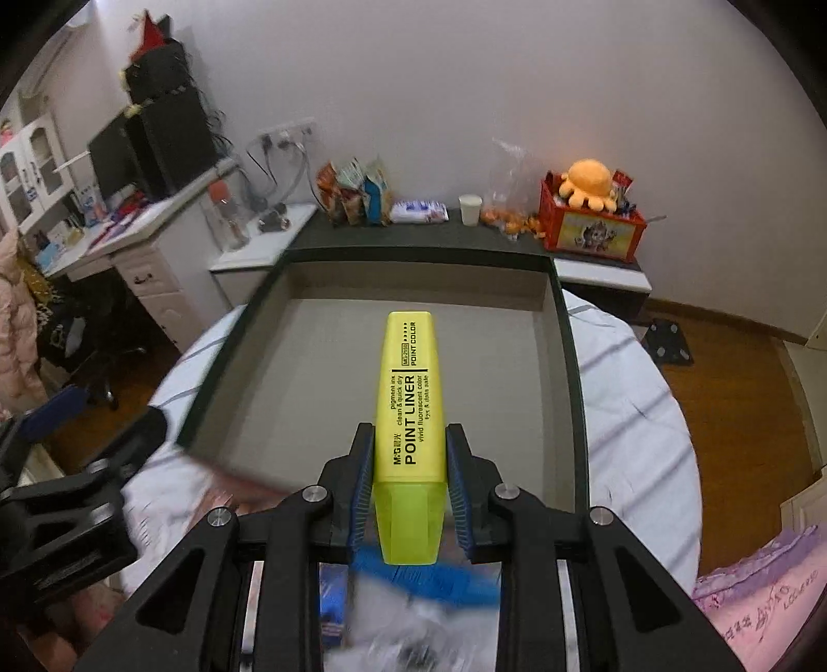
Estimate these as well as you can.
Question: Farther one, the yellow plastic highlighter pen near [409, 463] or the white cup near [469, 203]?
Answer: The white cup.

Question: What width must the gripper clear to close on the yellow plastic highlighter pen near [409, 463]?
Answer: About 1.0 in.

